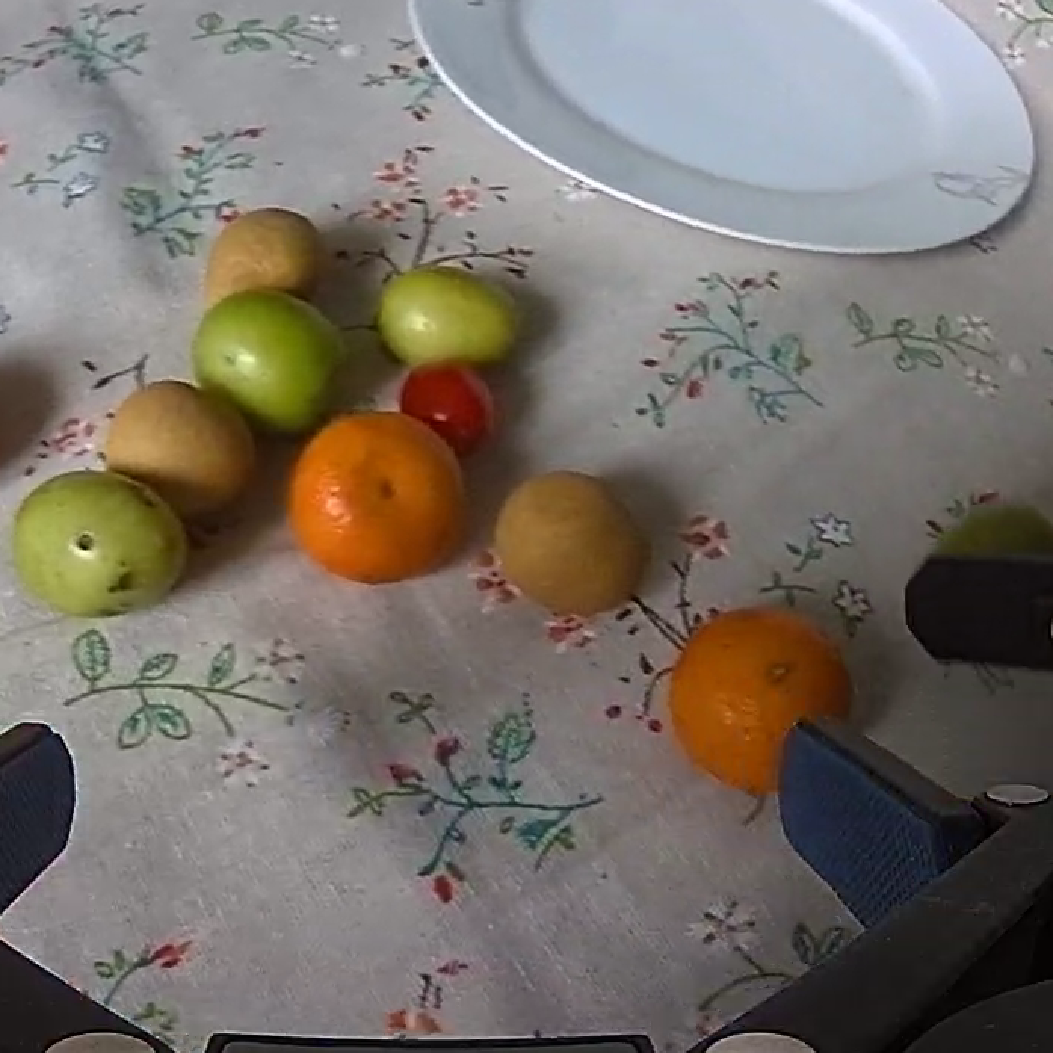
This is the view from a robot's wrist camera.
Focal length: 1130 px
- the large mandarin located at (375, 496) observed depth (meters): 0.207
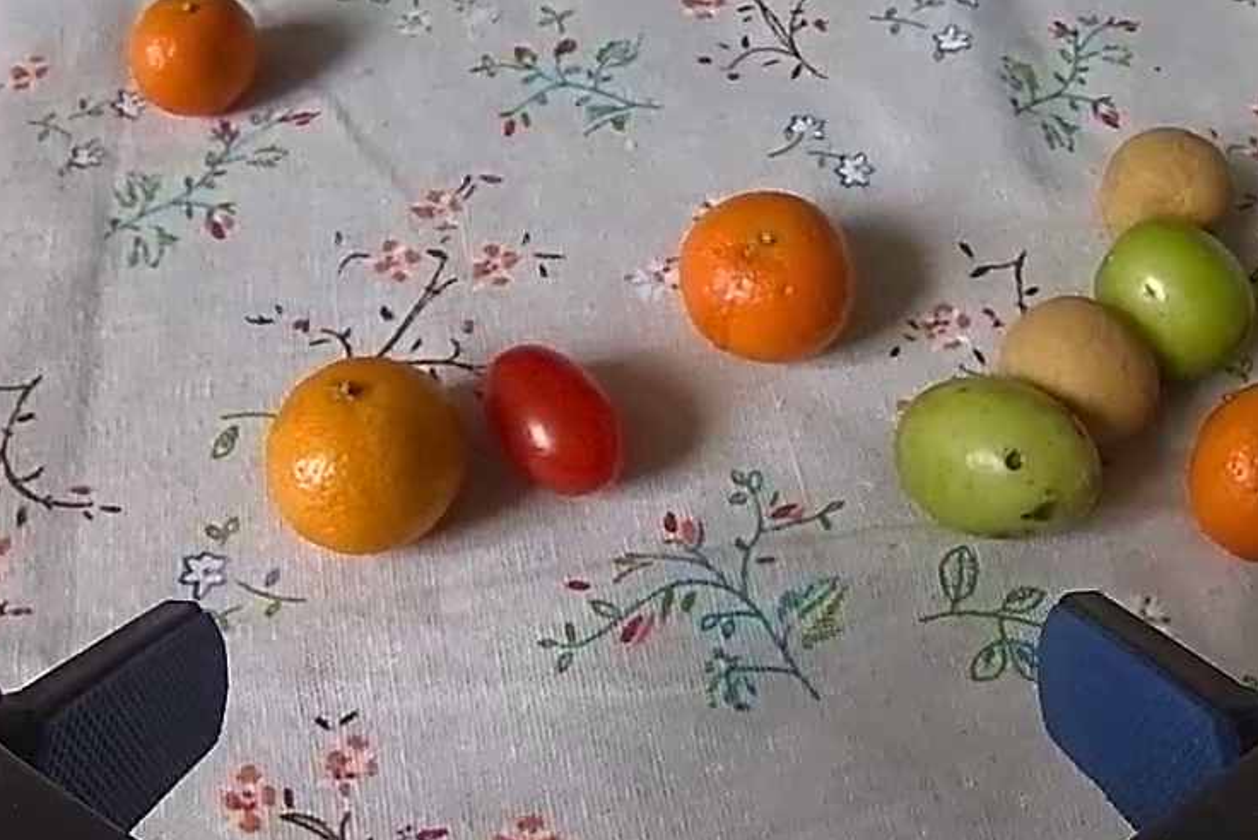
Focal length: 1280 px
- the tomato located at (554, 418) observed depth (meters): 0.219
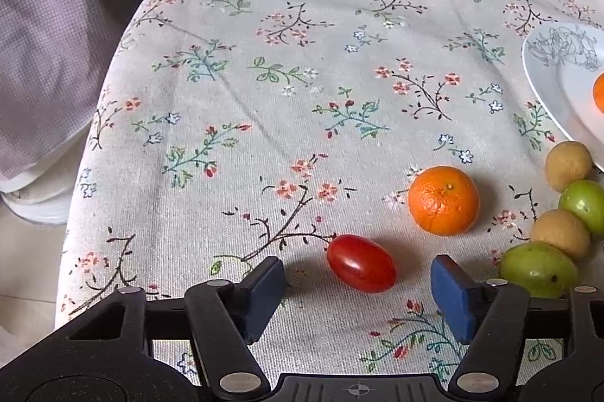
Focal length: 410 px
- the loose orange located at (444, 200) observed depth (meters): 0.173
